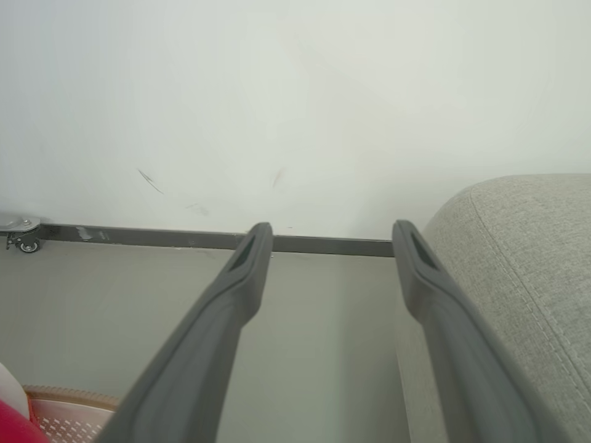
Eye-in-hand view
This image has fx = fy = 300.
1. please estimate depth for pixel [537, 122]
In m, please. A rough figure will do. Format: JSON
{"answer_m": 0.49}
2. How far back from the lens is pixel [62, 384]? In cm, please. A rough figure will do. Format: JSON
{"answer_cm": 48}
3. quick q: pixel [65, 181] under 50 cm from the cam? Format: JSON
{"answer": false}
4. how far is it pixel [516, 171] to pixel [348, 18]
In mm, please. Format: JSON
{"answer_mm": 395}
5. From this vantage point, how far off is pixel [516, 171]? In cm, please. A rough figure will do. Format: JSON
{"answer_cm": 54}
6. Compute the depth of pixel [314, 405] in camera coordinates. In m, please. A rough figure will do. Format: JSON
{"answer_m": 0.44}
